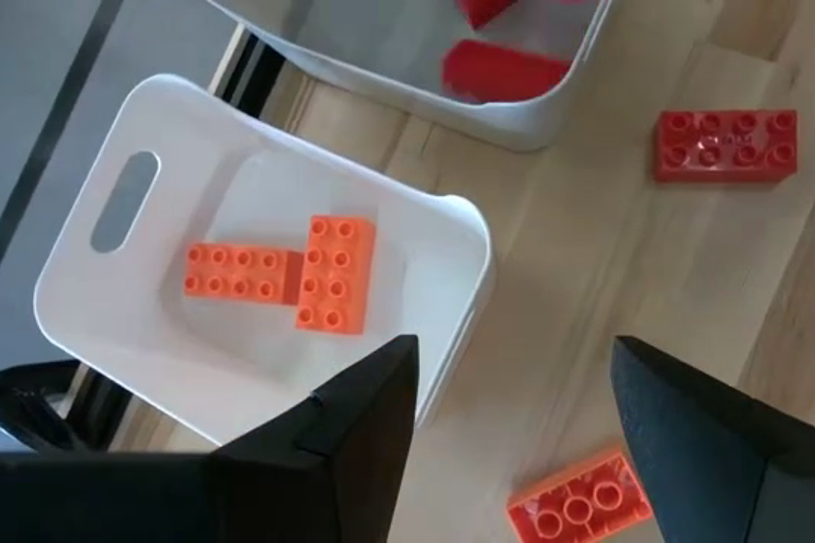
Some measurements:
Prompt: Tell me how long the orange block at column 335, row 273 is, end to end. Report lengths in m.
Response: It's about 0.060 m long.

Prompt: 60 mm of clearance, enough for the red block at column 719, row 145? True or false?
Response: True

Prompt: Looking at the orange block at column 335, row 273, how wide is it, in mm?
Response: Around 36 mm, I'd say.

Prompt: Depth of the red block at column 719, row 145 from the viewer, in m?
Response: Roughly 0.237 m from the viewpoint.

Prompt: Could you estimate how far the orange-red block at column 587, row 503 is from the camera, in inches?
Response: Close to 9.1 in.

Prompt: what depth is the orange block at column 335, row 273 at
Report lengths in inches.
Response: 10.3 in from the camera.

